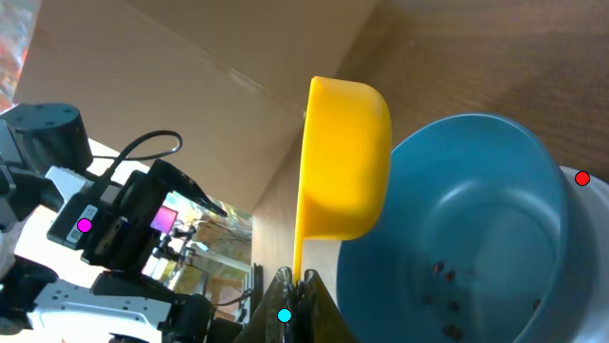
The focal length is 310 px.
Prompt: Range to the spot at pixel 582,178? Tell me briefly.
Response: Somewhere near 7.3 inches.

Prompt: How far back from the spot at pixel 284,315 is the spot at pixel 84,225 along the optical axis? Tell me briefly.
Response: by 7.3 inches

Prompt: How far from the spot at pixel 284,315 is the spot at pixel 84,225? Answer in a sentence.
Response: It comes to 10.0 inches.

